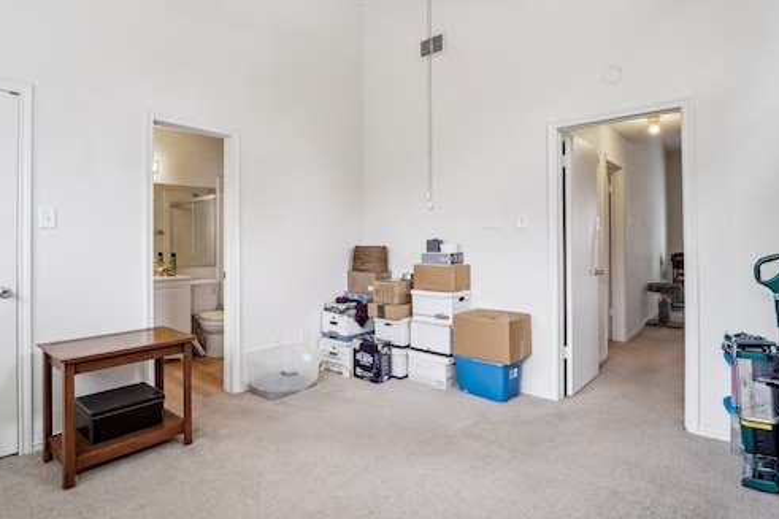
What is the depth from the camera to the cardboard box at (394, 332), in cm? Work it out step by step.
Edge pixels: (374, 333), (410, 333)
True size across the view: about 30.5 cm
Size in pixels = 410 - 374 = 36 px
Focal length: about 470 px
Depth = focal length * true size / size in pixels = 470 * 30.5 / 36 = 398.2 cm
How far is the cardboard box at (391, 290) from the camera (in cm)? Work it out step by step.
Edge pixels: (372, 291), (411, 291)
True size across the view: about 32.0 cm
Size in pixels = 411 - 372 = 39 px
Depth = focal length * true size / size in pixels = 470 * 32.0 / 39 = 385.6 cm
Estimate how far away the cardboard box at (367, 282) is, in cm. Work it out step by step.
Edge pixels: (347, 274), (390, 276)
True size across the view: about 39.7 cm
Size in pixels = sqrt((390 - 347)^2 + (276 - 274)^2) = 43 px
Depth = focal length * true size / size in pixels = 470 * 39.7 / 43 = 433.9 cm
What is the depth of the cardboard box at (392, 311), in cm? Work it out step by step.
Edge pixels: (368, 310), (411, 311)
True size across the view: about 36.3 cm
Size in pixels = sqrt((411 - 368)^2 + (311 - 310)^2) = 43 px
Depth = focal length * true size / size in pixels = 470 * 36.3 / 43 = 396.8 cm
